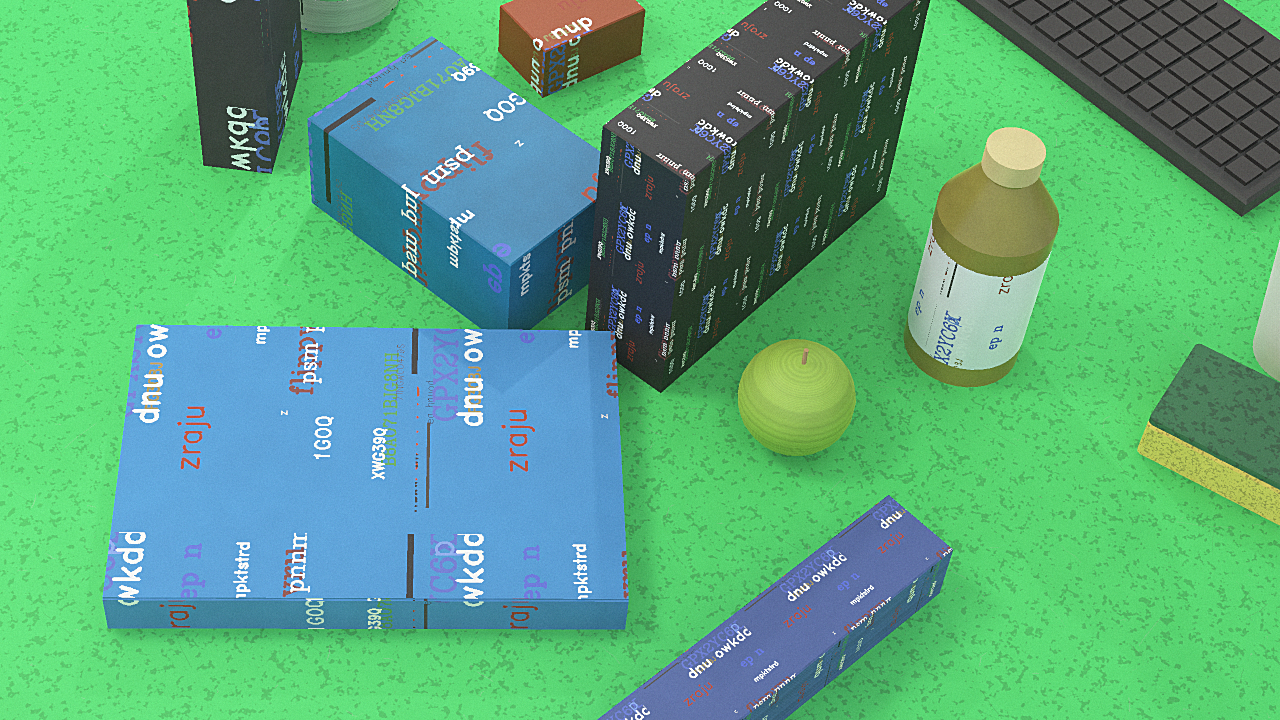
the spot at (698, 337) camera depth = 1.2m
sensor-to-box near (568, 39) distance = 1.3m
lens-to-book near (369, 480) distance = 1.1m
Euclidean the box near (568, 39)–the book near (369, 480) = 0.3m
